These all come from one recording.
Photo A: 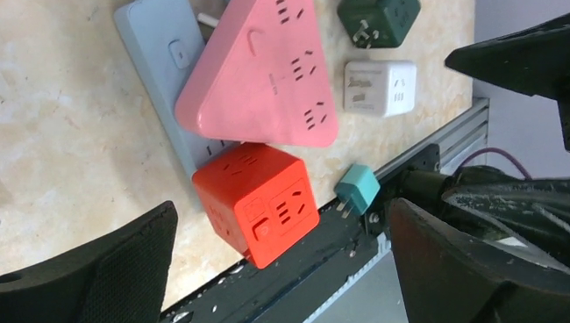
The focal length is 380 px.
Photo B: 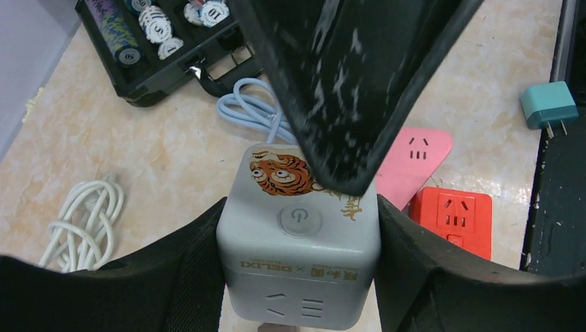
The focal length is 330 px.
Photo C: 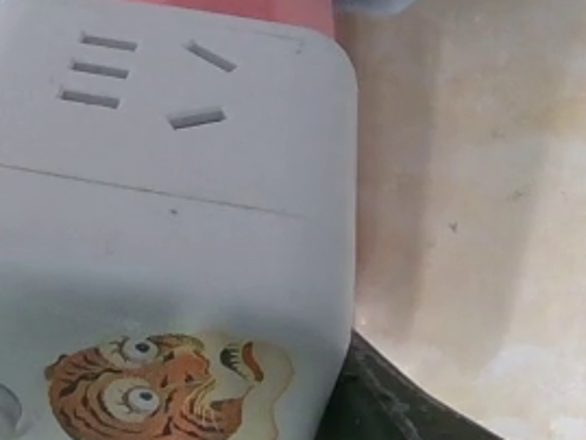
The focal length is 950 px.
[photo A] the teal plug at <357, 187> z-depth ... 42 centimetres
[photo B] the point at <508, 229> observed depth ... 34 centimetres
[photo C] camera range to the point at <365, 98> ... 24 centimetres
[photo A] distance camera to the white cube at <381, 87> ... 38 centimetres
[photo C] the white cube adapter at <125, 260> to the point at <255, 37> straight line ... 4 centimetres
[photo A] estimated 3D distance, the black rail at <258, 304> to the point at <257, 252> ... 16 centimetres
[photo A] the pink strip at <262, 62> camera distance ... 25 centimetres
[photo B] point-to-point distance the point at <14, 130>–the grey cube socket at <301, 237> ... 62 centimetres
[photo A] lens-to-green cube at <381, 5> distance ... 35 centimetres
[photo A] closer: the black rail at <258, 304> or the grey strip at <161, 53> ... the grey strip
